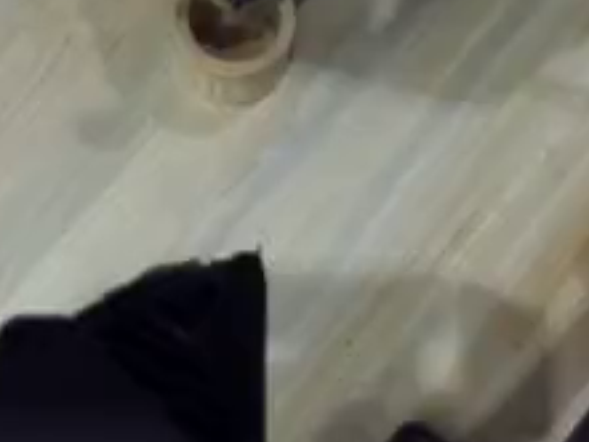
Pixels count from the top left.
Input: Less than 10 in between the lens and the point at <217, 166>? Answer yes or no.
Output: No
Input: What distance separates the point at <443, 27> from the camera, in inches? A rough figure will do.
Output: About 21 in
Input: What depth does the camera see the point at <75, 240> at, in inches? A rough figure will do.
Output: About 20 in
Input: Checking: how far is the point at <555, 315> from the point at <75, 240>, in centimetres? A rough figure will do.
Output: About 25 cm
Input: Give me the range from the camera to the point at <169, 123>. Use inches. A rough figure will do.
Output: About 20 in
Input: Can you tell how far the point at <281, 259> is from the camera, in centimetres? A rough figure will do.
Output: About 50 cm
